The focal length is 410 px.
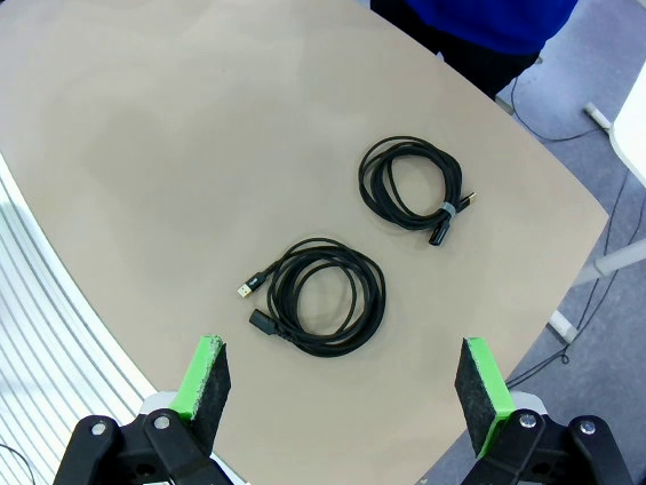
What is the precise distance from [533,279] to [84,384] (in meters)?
0.688

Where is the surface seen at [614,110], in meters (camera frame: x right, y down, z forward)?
(1.456, -0.661, 1.631)

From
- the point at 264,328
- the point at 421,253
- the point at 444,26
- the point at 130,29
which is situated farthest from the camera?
the point at 444,26

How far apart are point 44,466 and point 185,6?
2.711ft

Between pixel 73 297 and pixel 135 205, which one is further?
pixel 73 297

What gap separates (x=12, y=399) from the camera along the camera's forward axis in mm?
547

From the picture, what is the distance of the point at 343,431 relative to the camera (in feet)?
1.423

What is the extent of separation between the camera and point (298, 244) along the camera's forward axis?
1.603 feet

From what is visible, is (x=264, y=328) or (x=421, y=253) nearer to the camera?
(x=264, y=328)

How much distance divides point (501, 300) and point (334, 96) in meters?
0.351

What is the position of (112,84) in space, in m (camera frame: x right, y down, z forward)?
(-0.327, -0.245, 0.552)

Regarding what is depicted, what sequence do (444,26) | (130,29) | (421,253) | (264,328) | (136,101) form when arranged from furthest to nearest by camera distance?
1. (444,26)
2. (130,29)
3. (136,101)
4. (421,253)
5. (264,328)

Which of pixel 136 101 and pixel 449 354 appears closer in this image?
pixel 449 354

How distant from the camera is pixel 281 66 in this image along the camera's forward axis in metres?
0.564

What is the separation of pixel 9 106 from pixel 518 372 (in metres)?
1.588

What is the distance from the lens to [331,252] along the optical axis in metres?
0.474

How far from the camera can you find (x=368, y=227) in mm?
501

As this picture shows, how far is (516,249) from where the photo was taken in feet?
1.635

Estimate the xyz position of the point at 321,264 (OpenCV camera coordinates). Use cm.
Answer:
(-0.1, 2.6, 47.8)

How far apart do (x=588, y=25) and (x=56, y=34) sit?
251.6 cm

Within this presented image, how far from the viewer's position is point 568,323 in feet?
4.252

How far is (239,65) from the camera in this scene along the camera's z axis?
56.3cm

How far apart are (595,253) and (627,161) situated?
1051 millimetres
